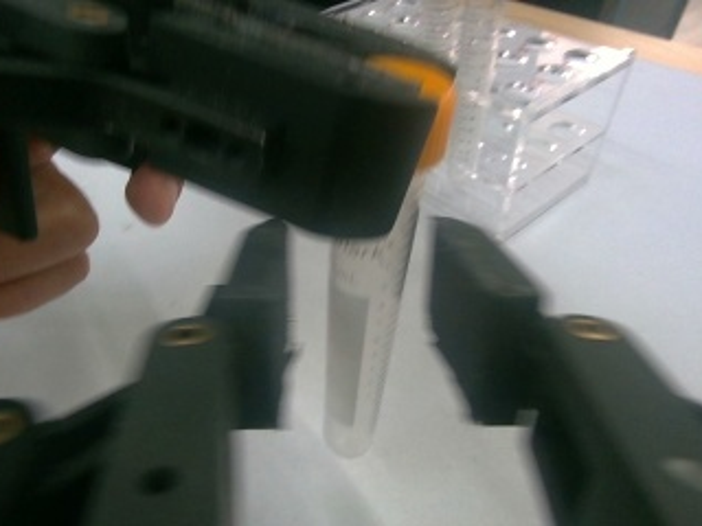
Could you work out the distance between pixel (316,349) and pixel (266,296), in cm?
Roughly 13.0 centimetres

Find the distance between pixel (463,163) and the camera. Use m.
Roughly 0.245 metres

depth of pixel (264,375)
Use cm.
Roughly 7.9 centimetres

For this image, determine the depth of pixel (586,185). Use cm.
Roughly 27.6 centimetres

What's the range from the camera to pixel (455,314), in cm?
Roughly 8.9 centimetres

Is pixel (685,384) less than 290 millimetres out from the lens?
Yes

